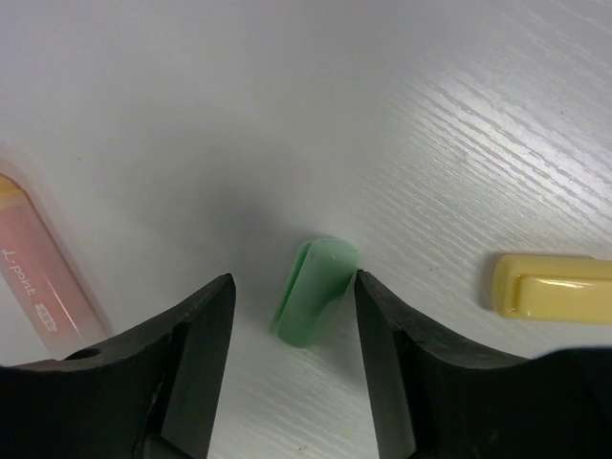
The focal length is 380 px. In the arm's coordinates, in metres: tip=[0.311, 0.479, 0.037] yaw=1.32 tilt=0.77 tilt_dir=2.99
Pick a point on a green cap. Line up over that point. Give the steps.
Green cap: pixel (312, 289)
Spot straight below the gripper: (294, 281)
Offset right in the image ~ 0.008 m
Offset up in the image ~ -0.001 m
Image right, in the arm's axes = (cos(yaw), sin(yaw)) = (cos(1.32), sin(1.32)) = (0.248, 0.969)
Image up, in the arm's axes = (-sin(yaw), cos(yaw)) = (-0.969, 0.248)
Move = offset right * image right + offset up * image up = 0.008 * (0.248, 0.969) + (-0.001) * (-0.969, 0.248) = (0.003, 0.008) m
New position = tip + move = (0.311, 0.479) + (0.003, 0.008) = (0.314, 0.487) m
Distance to move = sqrt(0.003**2 + 0.008**2) = 0.009 m
Lined up before the move (within 0.02 m)? 0.009 < 0.02, so yes
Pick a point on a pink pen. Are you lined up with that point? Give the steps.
Pink pen: pixel (42, 277)
Spot straight below the gripper: (294, 281)
Offset right in the image ~ -0.103 m
Offset up in the image ~ 0.002 m
Image right, in the arm's axes = (cos(yaw), sin(yaw)) = (cos(1.32), sin(1.32)) = (0.248, 0.969)
Image up, in the arm's axes = (-sin(yaw), cos(yaw)) = (-0.969, 0.248)
Move = offset right * image right + offset up * image up = -0.103 * (0.248, 0.969) + 0.002 * (-0.969, 0.248) = (-0.027, -0.099) m
New position = tip + move = (0.311, 0.479) + (-0.027, -0.099) = (0.284, 0.380) m
Distance to move = sqrt((-0.027)**2 + (-0.099)**2) = 0.103 m
Lined up (within 0.02 m)? 0.103 >= 0.02, so no
